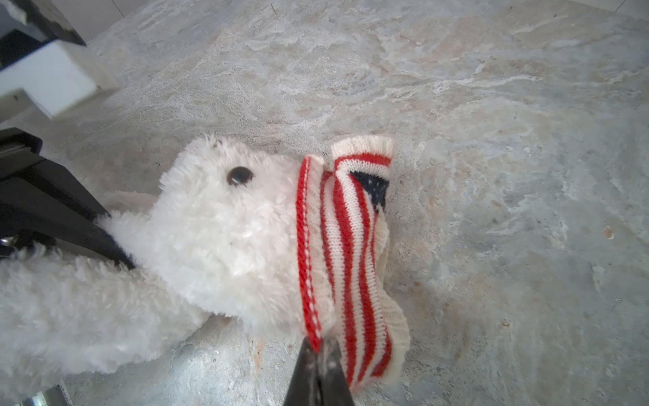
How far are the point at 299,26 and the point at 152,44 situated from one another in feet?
0.847

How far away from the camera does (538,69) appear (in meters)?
0.273

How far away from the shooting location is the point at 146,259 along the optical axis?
145mm

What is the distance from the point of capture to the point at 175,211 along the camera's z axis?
0.134 meters

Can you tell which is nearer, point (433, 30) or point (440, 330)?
point (440, 330)

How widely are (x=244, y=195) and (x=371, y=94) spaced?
0.786ft

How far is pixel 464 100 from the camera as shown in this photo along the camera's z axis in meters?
0.269

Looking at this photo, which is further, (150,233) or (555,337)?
(555,337)

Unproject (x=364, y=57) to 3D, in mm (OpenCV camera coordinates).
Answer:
(73, -210, 318)

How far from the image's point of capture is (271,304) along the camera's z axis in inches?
4.46

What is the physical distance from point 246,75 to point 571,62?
1.344ft

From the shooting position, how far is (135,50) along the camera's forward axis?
15.56 inches

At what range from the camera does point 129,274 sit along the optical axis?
5.57 inches

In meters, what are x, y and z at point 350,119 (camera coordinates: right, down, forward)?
(0.046, -0.113, 0.279)

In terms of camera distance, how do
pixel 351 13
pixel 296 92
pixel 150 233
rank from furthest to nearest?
pixel 351 13, pixel 296 92, pixel 150 233

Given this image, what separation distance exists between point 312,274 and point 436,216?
0.174m

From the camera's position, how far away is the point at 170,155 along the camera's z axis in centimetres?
29.3

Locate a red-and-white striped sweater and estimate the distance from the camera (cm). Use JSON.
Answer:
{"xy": [351, 263], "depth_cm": 10.6}
